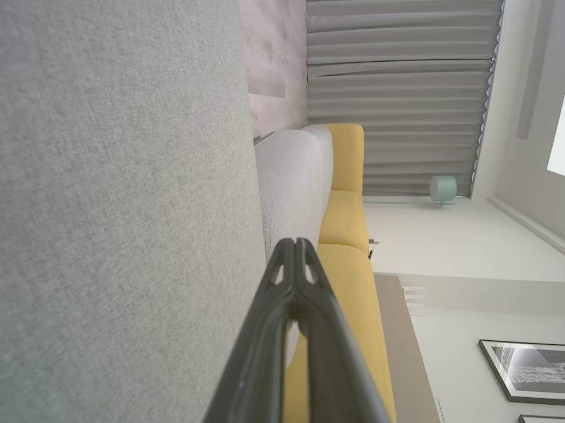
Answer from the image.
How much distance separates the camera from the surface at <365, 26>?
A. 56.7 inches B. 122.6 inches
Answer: B
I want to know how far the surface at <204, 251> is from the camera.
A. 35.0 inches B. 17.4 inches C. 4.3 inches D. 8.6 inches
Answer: D
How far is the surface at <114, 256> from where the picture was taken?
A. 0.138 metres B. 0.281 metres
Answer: A
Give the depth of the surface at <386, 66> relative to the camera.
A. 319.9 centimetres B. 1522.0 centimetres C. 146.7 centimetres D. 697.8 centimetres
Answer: A
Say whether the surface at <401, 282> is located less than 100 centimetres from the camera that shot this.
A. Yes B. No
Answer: B
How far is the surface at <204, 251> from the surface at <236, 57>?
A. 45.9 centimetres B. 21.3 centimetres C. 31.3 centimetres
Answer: B
